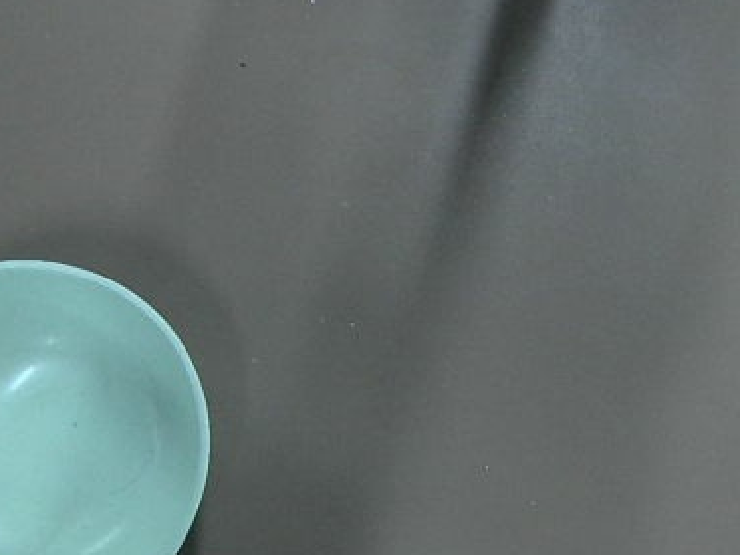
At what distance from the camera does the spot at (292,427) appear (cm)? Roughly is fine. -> 38 cm
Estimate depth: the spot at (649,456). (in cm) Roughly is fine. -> 38 cm
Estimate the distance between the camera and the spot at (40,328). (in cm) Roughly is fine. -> 37 cm
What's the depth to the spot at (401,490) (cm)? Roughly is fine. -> 38 cm
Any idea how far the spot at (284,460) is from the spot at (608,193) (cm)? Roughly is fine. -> 18 cm
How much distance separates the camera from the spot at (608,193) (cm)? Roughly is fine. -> 40 cm
